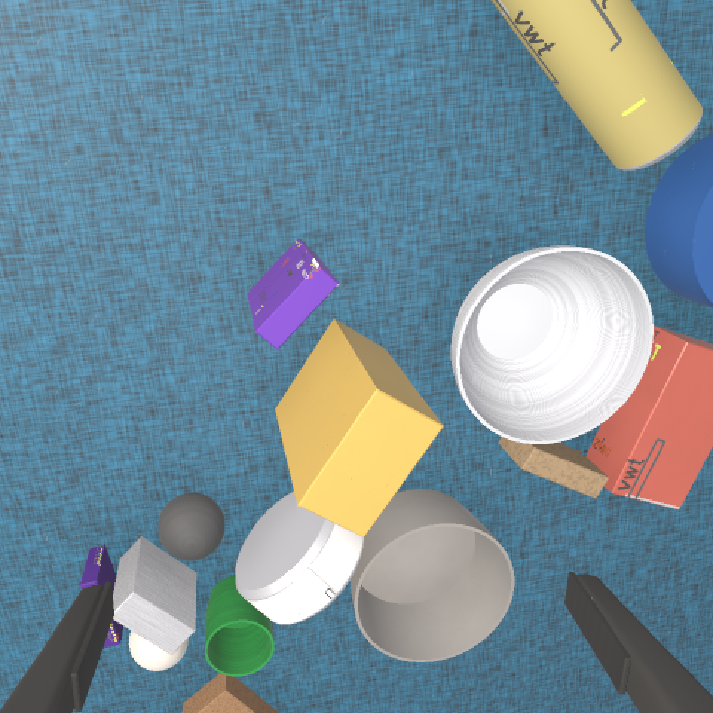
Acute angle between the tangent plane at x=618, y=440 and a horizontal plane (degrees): 90
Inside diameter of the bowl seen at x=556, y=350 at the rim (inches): 4.6
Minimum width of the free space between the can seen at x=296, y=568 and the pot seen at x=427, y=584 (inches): 0.5
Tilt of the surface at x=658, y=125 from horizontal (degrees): 15
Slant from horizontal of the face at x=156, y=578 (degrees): 90
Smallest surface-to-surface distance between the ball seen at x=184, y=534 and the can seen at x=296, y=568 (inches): 0.6
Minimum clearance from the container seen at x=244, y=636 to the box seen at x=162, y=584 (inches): 0.6
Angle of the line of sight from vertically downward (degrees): 22
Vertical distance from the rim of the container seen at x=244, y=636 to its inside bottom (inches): 1.6
